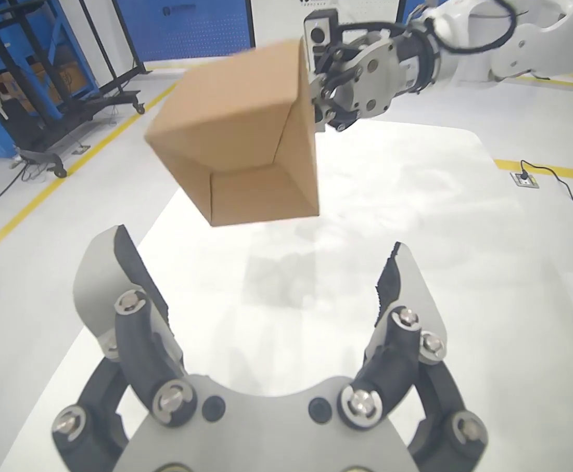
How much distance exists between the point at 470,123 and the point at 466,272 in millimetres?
2030

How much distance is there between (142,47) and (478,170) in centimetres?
381.6

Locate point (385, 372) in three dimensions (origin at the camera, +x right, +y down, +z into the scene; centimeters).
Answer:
(2.7, 3.7, 6.9)

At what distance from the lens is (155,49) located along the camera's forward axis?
2786 mm

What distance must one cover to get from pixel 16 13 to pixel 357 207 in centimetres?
237.1

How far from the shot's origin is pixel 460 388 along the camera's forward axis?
24.6 cm

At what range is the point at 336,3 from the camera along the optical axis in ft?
7.305

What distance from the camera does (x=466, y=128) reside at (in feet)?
5.812

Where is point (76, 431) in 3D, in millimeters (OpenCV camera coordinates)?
(-55, 51, 57)

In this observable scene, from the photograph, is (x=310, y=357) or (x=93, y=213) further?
(x=93, y=213)

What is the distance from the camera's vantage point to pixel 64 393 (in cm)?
23.0

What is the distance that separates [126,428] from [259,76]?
31.0 cm

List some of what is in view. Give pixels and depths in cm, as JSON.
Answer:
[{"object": "carton", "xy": [241, 136], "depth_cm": 11.7}]

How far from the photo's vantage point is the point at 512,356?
266 mm

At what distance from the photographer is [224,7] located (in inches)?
93.26

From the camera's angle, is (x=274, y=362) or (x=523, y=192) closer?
(x=274, y=362)

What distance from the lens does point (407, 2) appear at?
2.142 meters

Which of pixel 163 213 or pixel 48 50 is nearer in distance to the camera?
pixel 163 213
